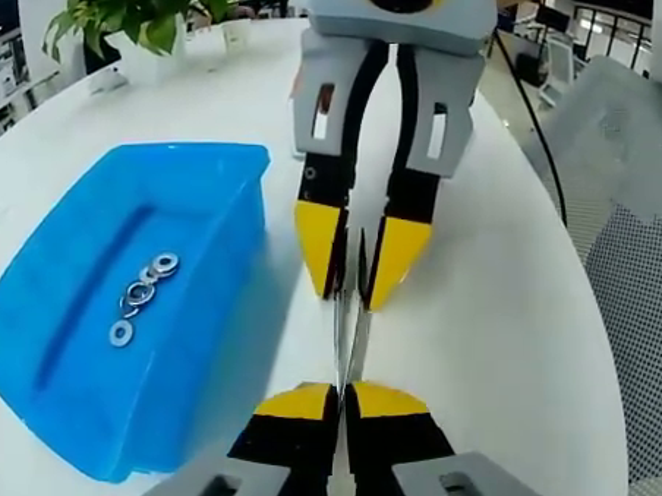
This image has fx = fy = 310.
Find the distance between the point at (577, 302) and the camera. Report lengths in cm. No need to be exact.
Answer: 15
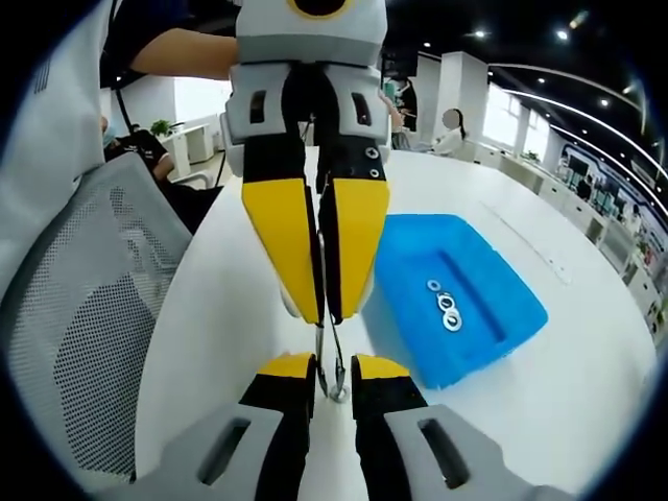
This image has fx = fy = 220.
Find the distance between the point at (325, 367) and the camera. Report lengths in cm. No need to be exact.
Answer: 15
